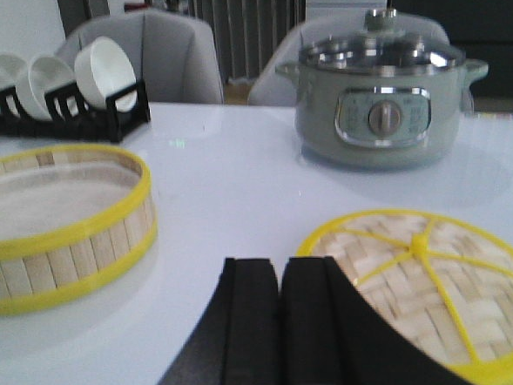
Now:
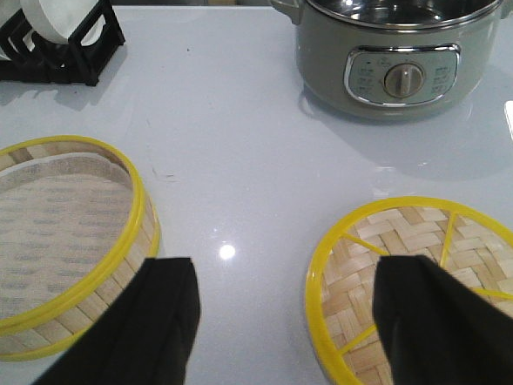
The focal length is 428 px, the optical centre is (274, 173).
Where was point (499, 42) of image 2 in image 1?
[472, 130]
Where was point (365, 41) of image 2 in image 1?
[351, 84]
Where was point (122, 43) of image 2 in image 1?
[147, 121]
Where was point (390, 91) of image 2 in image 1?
[373, 128]
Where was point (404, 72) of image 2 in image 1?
[384, 109]
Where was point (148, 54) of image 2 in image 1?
[169, 128]
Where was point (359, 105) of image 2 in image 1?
[348, 148]
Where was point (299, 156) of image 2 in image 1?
[294, 188]
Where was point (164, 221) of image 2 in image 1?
[162, 224]
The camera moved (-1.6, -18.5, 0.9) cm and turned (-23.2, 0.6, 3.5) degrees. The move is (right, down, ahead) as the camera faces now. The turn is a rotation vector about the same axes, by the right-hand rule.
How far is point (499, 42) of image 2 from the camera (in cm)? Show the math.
Match in image 1: (472, 130)
Lens distortion: small
With the camera's turn undone = (472, 130) rotated by (23.2, -0.6, -3.5) degrees = (485, -77)
Parallax in y = -77 - 42 = -119 px
Pixels from centre = -77 - 173 = -250 px
Depth = (focal length × move down - pixels from centre × move ahead) / parallax = (428 × (-18.5) - (-250) × 0.9) / (-119) = (-7918 - (-225)) / (-119) = -7693 / (-119) = 64.6 cm
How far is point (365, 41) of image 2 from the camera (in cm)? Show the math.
Match in image 1: (351, 84)
Lens distortion: small
With the camera's turn undone = (351, 84) rotated by (23.2, -0.6, -3.5) degrees = (348, -131)
Parallax in y = -131 - 41 = -172 px
Pixels from centre = -131 - 173 = -304 px
Depth = (focal length × move down - pixels from centre × move ahead) / parallax = (428 × (-18.5) - (-304) × 0.9) / (-172) = (-7918 - (-273.6)) / (-172) = -7644.4 / (-172) = 44.4 cm
